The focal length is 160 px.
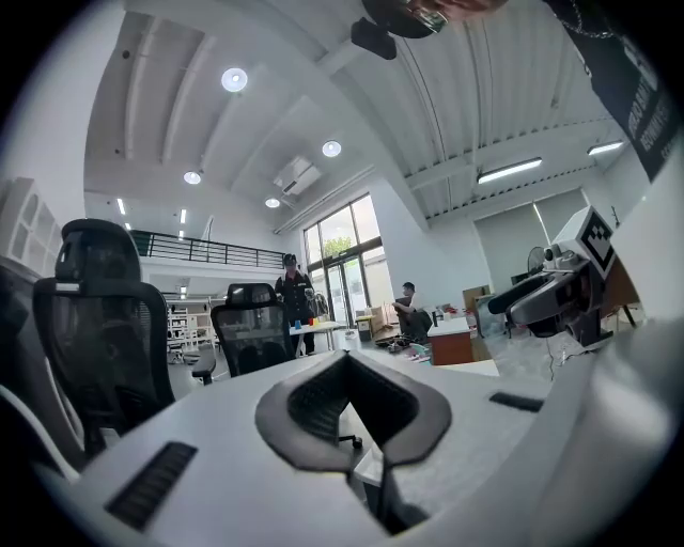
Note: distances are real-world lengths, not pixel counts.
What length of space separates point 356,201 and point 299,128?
10.160 feet

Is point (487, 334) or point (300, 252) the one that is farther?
point (300, 252)

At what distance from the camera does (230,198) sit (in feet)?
18.746

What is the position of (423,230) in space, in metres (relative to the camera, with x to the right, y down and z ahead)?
(2.099, -1.093, 3.880)

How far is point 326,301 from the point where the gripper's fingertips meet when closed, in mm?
6236

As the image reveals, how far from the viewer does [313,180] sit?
5.301m

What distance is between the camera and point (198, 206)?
15.465ft

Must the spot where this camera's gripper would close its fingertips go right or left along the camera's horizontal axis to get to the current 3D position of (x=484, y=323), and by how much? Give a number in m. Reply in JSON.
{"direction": "right", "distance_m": 2.907}

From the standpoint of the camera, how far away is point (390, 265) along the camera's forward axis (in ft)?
14.747

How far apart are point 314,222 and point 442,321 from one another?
6277mm

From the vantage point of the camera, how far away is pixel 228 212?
5661 millimetres

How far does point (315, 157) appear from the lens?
4783 mm

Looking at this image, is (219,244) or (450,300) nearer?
(450,300)

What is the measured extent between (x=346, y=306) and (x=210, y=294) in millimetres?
5892

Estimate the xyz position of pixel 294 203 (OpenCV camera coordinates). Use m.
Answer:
(-2.068, -2.929, 6.423)

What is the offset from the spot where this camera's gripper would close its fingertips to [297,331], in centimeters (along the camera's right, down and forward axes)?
(-43.0, 50.3, 131.3)

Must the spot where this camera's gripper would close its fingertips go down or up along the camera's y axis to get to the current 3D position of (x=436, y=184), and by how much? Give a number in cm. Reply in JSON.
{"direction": "up", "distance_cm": 165.6}

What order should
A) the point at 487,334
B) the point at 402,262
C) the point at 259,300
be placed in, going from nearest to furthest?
1. the point at 259,300
2. the point at 487,334
3. the point at 402,262

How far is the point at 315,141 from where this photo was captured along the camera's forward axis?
13.739 feet

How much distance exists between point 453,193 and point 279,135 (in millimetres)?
5054

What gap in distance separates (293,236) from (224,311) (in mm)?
6853

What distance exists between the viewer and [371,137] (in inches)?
50.78

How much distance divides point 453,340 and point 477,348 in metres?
1.546

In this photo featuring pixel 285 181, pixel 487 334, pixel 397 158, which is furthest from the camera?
pixel 285 181

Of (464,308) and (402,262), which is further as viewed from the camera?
(402,262)

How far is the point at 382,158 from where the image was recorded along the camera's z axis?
1.579 metres

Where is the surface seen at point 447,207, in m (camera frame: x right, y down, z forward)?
(2.541, -1.573, 3.391)
